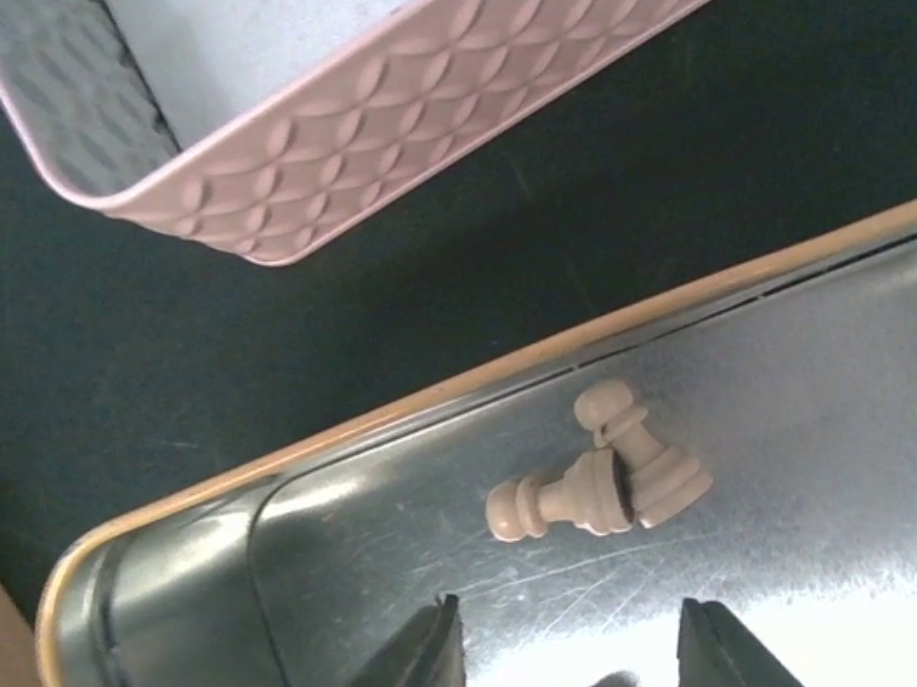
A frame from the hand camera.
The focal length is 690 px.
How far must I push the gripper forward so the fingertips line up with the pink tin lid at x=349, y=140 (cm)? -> ~5.3 centimetres.
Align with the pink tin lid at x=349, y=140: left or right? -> Left.
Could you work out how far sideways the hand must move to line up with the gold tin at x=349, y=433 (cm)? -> Left by 3.0 centimetres.
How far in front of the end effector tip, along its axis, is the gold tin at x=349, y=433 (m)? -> ~0.009 metres.
